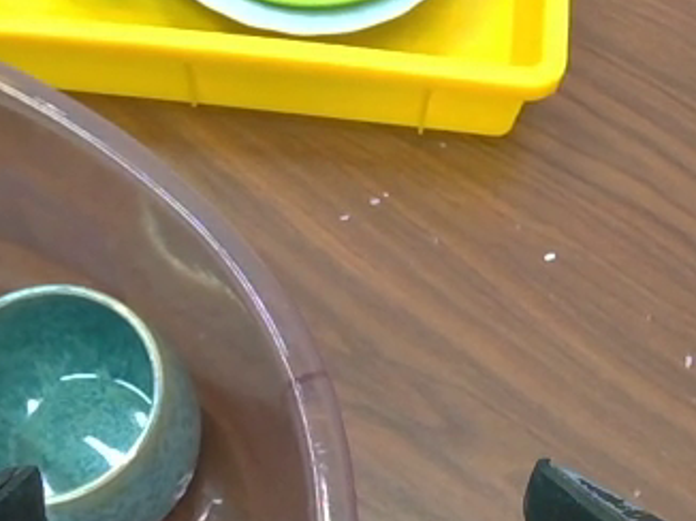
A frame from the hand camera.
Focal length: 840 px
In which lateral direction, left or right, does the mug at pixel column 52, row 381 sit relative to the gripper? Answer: left
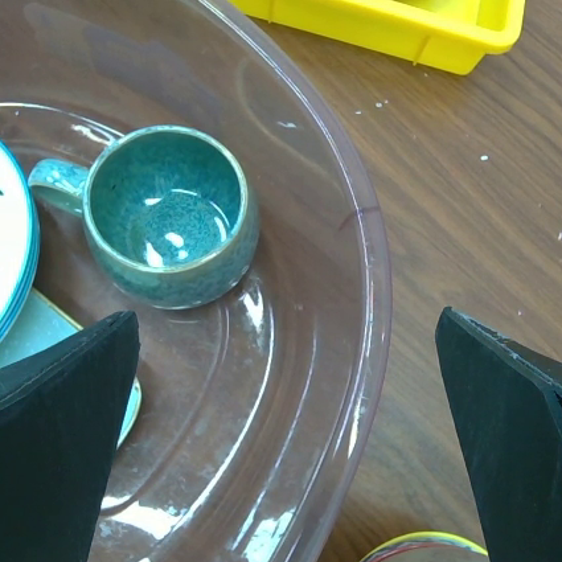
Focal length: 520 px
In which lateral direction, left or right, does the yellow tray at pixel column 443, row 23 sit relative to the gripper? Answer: right
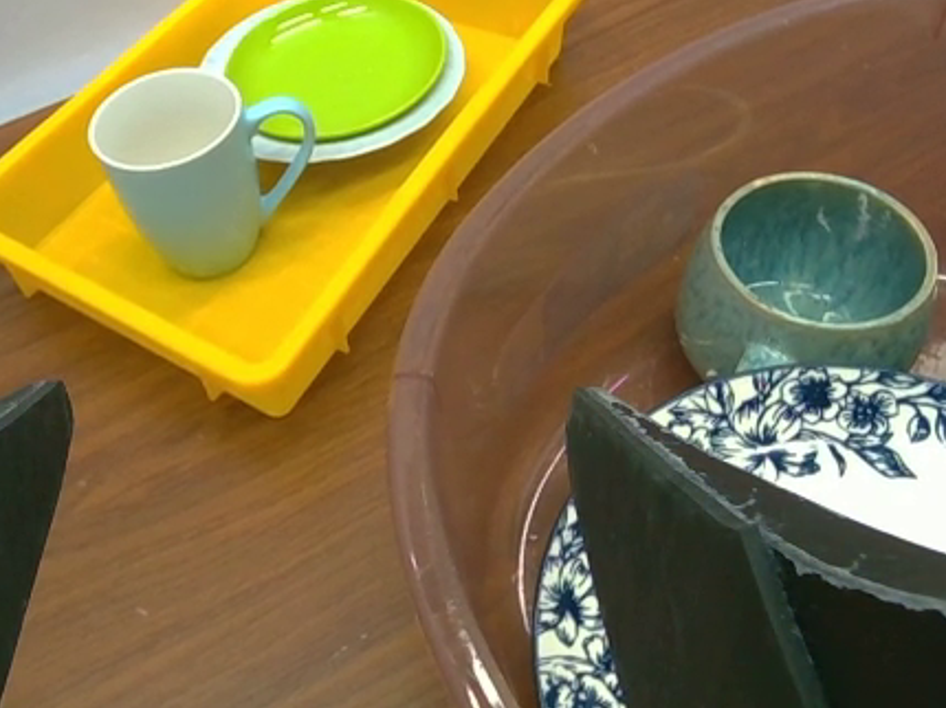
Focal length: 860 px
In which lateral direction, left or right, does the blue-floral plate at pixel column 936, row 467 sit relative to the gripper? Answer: right
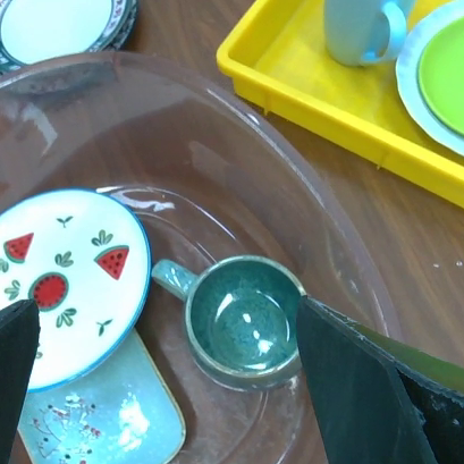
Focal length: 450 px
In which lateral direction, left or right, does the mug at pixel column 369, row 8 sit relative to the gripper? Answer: right
